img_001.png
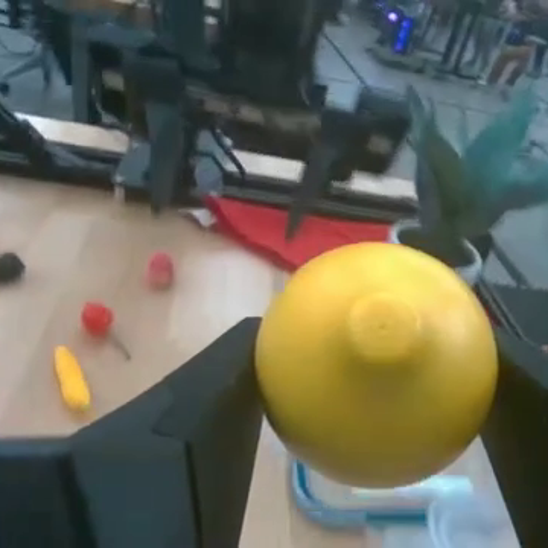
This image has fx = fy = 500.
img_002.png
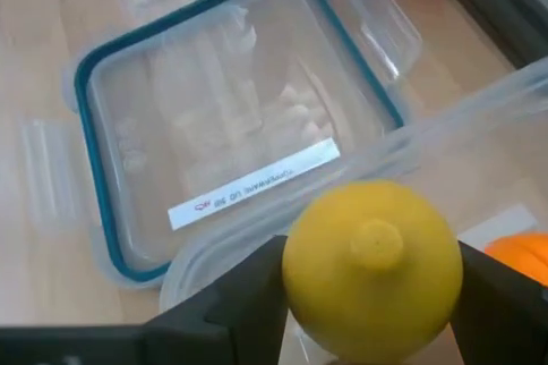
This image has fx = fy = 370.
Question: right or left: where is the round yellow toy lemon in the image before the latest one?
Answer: right

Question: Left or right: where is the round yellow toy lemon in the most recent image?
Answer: right

